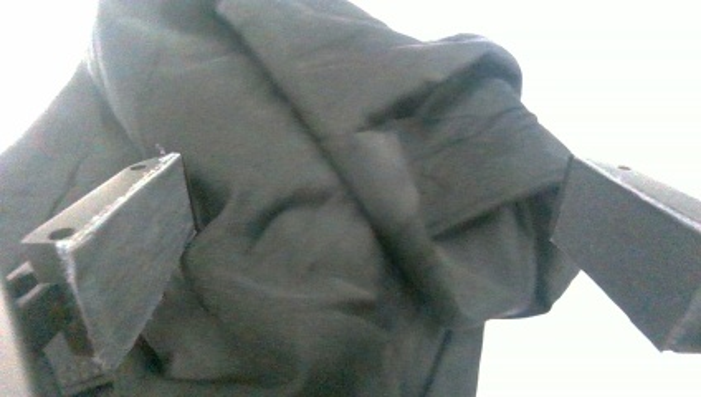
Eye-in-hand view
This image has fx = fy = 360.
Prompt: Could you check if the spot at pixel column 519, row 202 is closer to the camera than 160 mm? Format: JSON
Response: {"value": true}

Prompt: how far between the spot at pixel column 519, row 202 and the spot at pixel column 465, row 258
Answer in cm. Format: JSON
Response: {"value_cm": 2.7}

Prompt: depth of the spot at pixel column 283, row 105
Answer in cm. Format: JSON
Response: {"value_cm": 10.3}

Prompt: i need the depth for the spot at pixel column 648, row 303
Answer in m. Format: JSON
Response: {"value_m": 0.066}

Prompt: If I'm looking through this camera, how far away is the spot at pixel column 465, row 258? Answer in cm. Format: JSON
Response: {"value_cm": 11.5}

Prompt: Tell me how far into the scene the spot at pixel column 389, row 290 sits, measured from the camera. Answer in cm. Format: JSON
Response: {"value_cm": 9.5}

